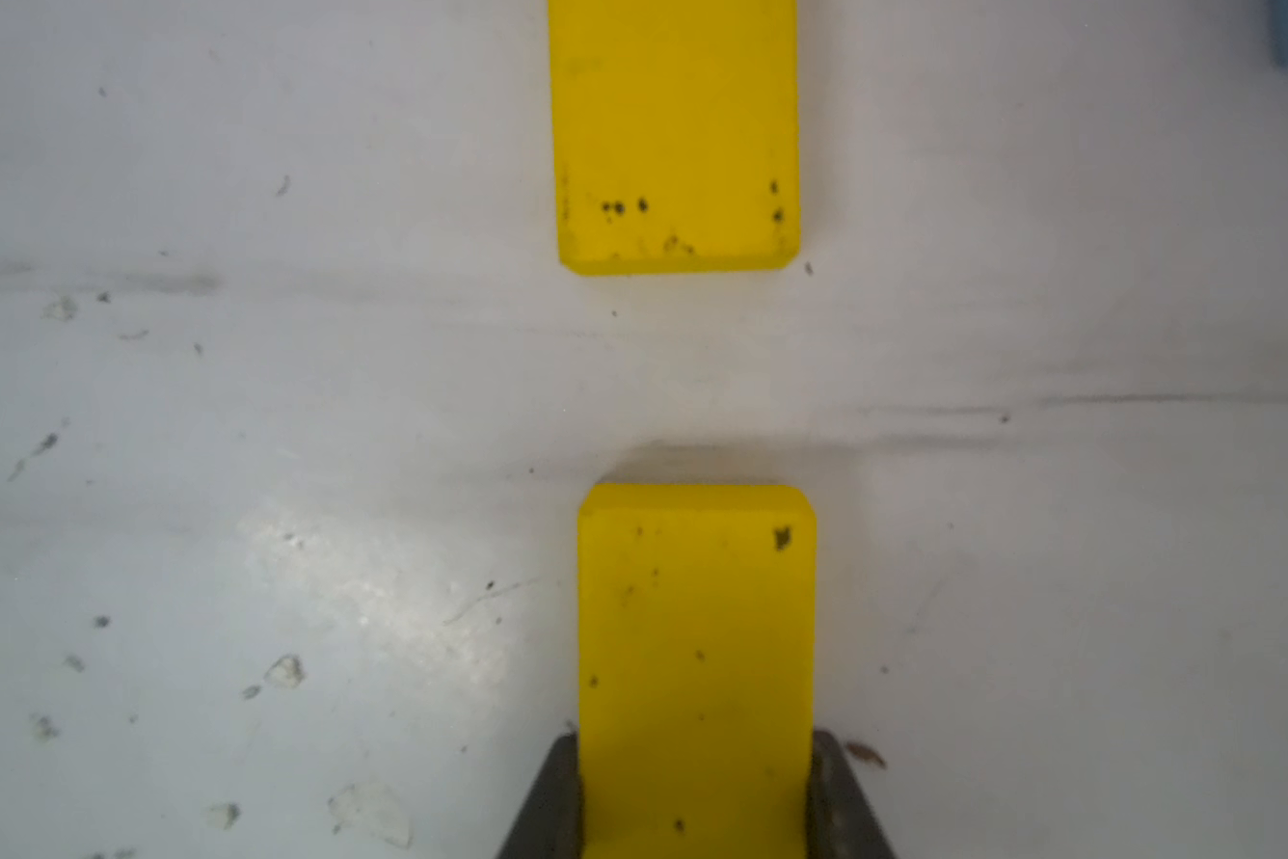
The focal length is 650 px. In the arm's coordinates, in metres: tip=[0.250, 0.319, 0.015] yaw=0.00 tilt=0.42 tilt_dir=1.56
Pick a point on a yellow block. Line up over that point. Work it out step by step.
Yellow block: pixel (697, 619)
Going straight down, the gripper lands at: (691, 781)
Offset right in the picture ≈ 0.000 m
Offset up in the picture ≈ 0.028 m
Picture right, in the arm's axes = (cos(yaw), sin(yaw)) = (cos(0.00), sin(0.00)) = (1.000, 0.000)
Picture up, in the arm's axes = (-sin(yaw), cos(yaw)) = (0.000, 1.000)
Move = offset right * picture right + offset up * picture up = 0.000 * (1.000, 0.000) + 0.028 * (0.000, 1.000) = (0.000, 0.028) m
New position = tip + move = (0.250, 0.319) + (0.000, 0.028) = (0.250, 0.347) m
Distance to move = sqrt(0.000^2 + 0.028^2) = 0.028 m
Lined up before moving (within 0.02 m)? 0.028 >= 0.02, so no
